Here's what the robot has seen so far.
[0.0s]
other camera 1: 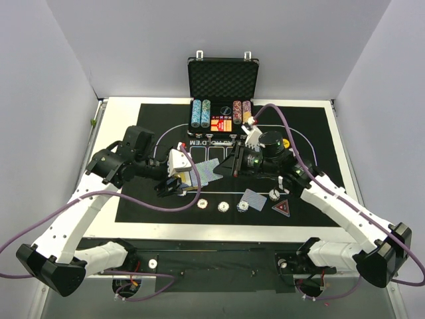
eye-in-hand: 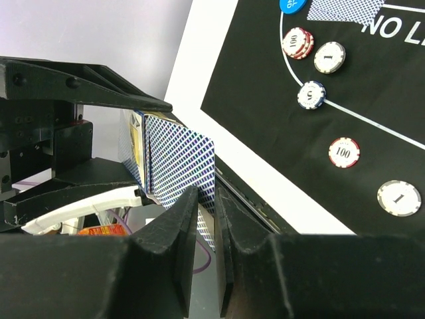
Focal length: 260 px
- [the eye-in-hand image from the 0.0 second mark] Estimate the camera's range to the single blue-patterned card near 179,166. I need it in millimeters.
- 163 millimeters
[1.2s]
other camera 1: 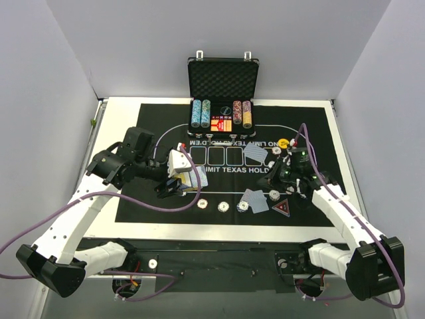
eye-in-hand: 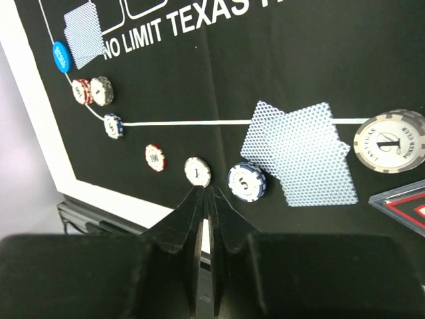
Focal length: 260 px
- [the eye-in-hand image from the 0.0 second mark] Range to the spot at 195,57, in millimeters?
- 609 millimeters
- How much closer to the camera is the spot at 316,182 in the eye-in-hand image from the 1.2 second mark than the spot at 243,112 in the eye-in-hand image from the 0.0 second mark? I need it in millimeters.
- 261 millimeters
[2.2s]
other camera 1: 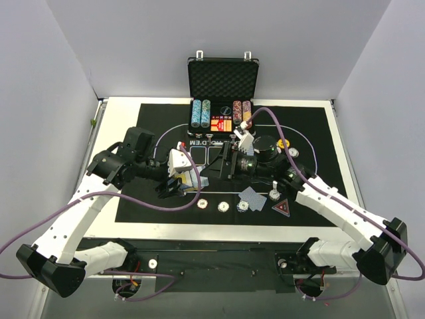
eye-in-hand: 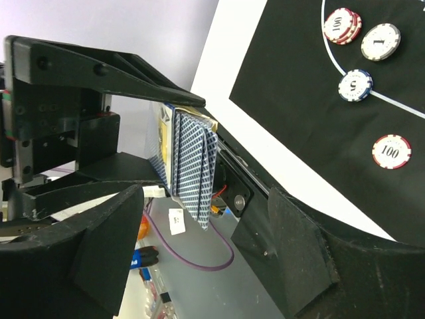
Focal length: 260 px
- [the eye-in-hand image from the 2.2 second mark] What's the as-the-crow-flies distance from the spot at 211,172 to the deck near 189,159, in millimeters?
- 23 millimeters
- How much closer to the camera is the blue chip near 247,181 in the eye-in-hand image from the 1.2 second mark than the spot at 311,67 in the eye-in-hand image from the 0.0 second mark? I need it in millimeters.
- 125 millimeters
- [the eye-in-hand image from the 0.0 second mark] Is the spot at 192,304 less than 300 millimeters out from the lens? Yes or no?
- no
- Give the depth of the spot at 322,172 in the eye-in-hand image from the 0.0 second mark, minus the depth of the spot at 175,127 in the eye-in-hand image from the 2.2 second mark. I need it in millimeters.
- 194 millimeters
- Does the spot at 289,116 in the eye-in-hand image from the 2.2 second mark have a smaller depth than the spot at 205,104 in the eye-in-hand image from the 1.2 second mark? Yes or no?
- no
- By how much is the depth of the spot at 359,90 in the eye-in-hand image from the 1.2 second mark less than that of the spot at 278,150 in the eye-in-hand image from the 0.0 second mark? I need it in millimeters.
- 244 millimeters
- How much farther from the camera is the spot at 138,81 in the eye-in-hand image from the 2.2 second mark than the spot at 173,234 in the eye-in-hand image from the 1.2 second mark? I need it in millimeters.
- 101 millimeters
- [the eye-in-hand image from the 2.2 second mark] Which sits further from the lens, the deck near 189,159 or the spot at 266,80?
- the spot at 266,80
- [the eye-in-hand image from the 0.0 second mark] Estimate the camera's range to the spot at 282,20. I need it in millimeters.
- 422 millimeters
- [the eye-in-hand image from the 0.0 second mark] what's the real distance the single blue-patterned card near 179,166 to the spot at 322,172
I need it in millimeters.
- 273 millimeters
